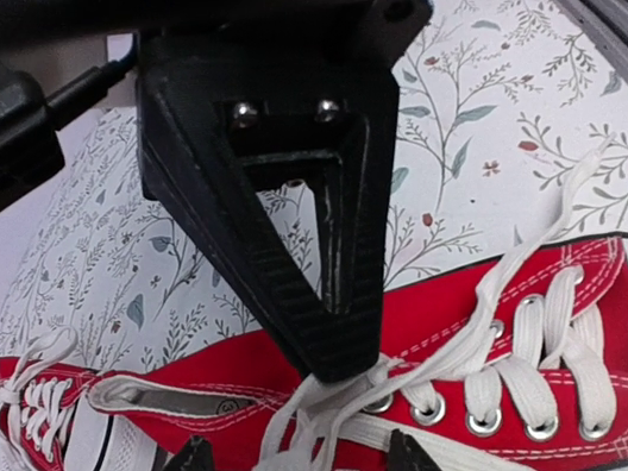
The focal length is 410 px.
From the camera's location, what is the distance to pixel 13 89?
0.225 ft

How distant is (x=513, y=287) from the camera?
11.9 centimetres

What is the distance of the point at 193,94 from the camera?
8.1 cm

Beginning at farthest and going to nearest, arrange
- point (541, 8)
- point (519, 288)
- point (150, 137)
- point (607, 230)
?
point (541, 8)
point (607, 230)
point (519, 288)
point (150, 137)

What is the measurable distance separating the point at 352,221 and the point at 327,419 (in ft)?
0.175

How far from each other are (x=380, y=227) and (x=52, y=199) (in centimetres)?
64.1

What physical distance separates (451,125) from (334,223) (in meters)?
0.160

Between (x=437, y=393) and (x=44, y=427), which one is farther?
(x=44, y=427)

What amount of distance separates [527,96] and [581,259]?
0.143 m

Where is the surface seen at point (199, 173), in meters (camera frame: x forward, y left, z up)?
(0.081, 0.024, 0.013)

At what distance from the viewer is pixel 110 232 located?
37.2 cm

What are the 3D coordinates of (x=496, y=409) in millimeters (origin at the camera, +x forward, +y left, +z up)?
(91, -48, -45)

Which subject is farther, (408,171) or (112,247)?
(112,247)

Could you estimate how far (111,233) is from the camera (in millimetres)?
368

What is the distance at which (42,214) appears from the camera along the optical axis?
0.545 meters

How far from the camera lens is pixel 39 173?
0.087m

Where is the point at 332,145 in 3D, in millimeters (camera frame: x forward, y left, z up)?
(106, -5, 24)

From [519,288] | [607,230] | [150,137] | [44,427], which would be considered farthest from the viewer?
[44,427]

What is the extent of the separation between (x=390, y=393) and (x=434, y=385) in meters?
0.013

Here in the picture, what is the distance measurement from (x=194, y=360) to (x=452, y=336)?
0.349 feet

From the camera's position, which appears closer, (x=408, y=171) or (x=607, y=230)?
(x=607, y=230)

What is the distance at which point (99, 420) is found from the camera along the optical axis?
0.168 meters

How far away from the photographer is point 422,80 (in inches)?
10.48
